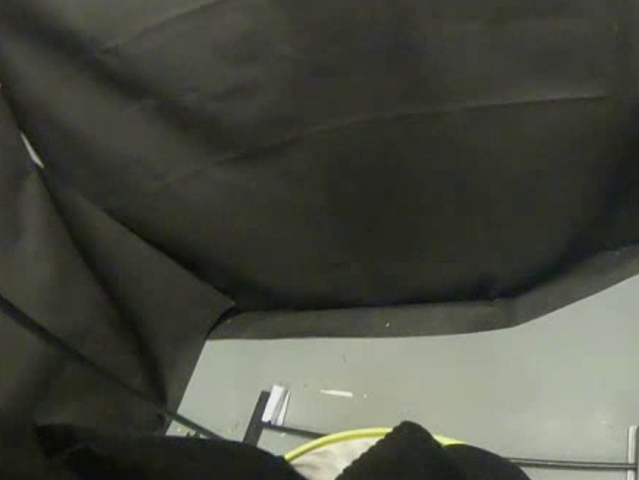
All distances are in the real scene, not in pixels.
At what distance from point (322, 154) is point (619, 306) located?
738mm

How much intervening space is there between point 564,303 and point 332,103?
69.4 centimetres

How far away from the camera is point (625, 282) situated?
0.891 m

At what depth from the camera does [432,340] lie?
1.005 metres

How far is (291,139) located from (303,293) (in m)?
0.468

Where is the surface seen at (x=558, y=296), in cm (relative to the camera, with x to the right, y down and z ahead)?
(53.3, 13.6, 93.2)

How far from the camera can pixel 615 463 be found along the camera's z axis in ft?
2.082

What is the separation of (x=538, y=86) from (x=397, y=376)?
0.734 meters

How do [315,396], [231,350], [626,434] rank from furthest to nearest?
[231,350] → [315,396] → [626,434]

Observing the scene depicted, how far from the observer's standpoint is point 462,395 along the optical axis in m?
0.884

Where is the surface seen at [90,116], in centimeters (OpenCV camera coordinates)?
(-50.5, -30.8, 88.1)

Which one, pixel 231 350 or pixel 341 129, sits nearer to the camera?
pixel 341 129

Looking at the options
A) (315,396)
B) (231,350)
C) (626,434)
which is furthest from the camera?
(231,350)

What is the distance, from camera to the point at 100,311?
39.95 inches

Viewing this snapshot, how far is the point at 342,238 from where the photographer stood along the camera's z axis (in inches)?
38.16

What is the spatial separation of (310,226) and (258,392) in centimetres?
47.6

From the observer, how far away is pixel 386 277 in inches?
40.73

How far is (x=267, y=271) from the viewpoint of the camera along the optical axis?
1105 millimetres

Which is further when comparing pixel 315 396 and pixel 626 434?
pixel 315 396

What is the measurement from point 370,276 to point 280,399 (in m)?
0.391

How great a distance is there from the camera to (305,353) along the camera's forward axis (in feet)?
3.649

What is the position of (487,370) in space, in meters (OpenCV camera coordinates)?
(0.352, 0.314, 0.900)

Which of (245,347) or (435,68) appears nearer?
(435,68)
